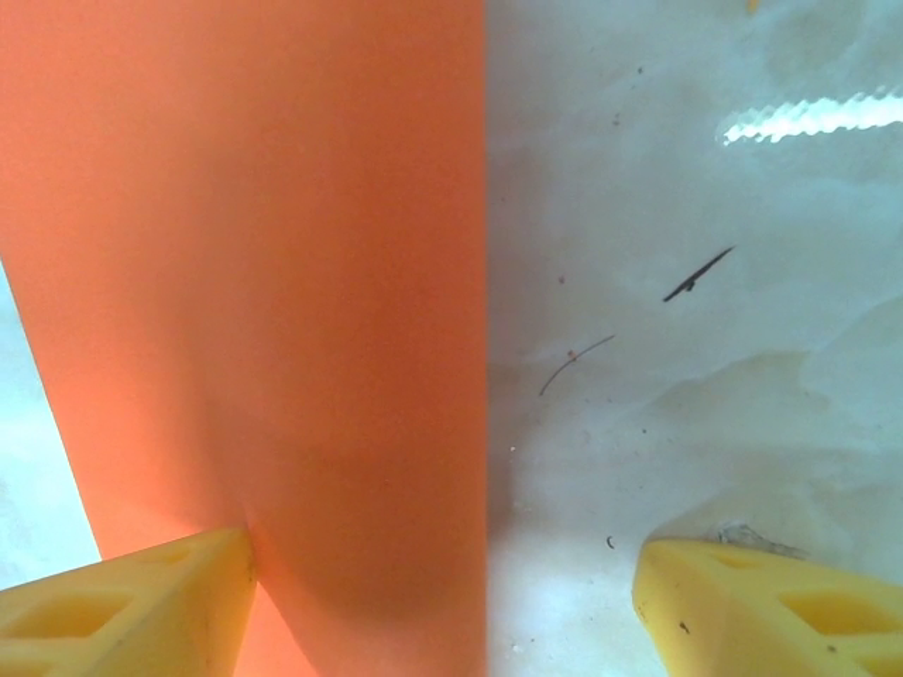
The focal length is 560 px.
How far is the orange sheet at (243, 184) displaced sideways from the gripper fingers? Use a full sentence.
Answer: For the fingers to line up with the orange sheet at (243, 184), the hand should shift 3.1 centimeters to the left.
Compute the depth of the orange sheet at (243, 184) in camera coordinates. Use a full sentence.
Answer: Measured from the camera, the orange sheet at (243, 184) is 8.0 centimeters away.
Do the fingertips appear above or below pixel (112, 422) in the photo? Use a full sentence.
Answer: The fingertips appear below pixel (112, 422) in the photo.
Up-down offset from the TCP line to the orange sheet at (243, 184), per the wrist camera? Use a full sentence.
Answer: Seen from the wrist camera, the orange sheet at (243, 184) sits off the gripper axis vertically, at 5.8 centimeters up.
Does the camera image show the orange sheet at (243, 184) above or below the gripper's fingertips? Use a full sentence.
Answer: In the camera image, the orange sheet at (243, 184) is above the gripper's fingertips.
